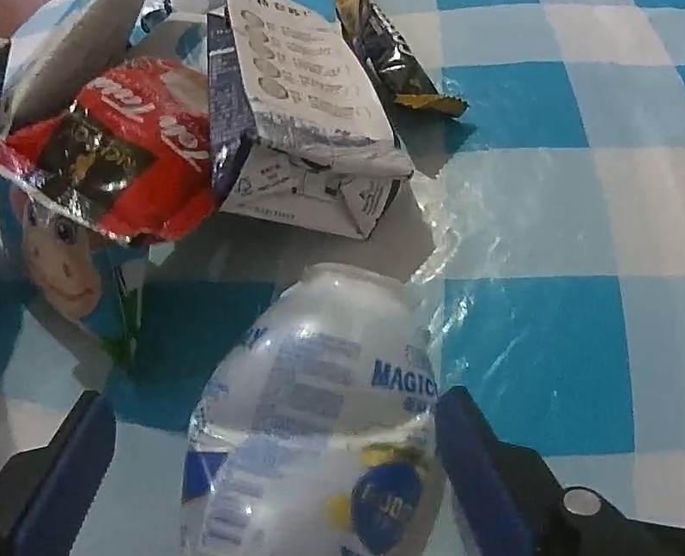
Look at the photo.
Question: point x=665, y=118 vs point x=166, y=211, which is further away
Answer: Point x=665, y=118.

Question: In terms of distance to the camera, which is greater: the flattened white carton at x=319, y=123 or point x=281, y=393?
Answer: The flattened white carton at x=319, y=123.

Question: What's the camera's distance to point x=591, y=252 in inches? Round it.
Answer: About 6 inches.

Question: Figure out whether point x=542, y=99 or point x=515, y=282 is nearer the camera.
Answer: Point x=515, y=282.

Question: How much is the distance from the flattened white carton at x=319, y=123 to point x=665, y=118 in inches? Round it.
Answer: About 6 inches.

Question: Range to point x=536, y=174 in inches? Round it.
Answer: About 7 inches.

